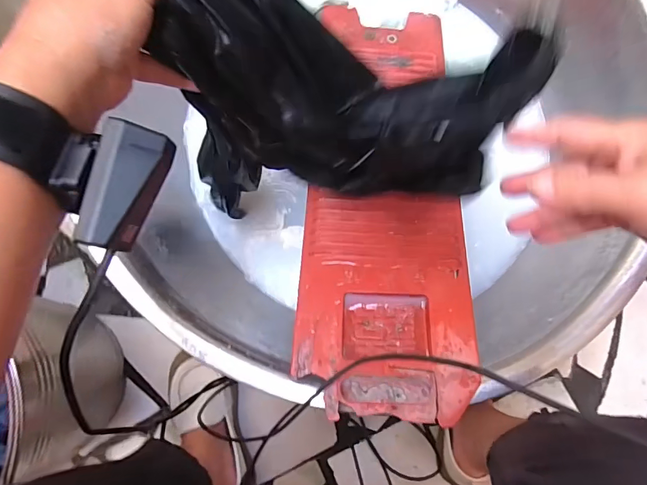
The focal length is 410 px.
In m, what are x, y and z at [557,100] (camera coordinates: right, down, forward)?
(0.362, -0.219, 0.603)

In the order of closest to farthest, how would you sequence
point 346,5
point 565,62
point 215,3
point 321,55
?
point 215,3 → point 321,55 → point 565,62 → point 346,5

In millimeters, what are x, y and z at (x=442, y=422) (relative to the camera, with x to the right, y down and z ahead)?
(118, 177, 386)

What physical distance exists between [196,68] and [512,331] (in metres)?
0.428

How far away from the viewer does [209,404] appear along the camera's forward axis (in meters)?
0.600

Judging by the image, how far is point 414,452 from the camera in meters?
0.637

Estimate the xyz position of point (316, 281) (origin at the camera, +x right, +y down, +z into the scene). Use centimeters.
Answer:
(-0.5, 4.5, 46.8)

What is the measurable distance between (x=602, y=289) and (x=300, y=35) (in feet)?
1.376

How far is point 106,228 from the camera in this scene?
0.232 meters

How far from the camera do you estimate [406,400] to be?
16.35 inches

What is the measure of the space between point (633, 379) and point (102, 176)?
2.610ft

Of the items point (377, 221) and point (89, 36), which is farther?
point (377, 221)

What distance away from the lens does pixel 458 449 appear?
54.6 cm

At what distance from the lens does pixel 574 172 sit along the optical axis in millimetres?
247

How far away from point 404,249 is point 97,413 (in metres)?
0.494

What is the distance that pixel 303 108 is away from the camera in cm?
31.2

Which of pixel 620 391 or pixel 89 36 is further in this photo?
pixel 620 391

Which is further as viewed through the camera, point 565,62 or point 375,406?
point 565,62

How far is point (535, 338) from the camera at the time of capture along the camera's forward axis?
43.9 centimetres

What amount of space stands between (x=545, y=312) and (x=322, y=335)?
274 millimetres

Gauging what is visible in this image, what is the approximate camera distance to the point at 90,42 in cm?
23.8

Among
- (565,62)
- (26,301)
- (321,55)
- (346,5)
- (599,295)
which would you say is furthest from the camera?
(346,5)

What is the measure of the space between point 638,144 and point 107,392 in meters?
0.702
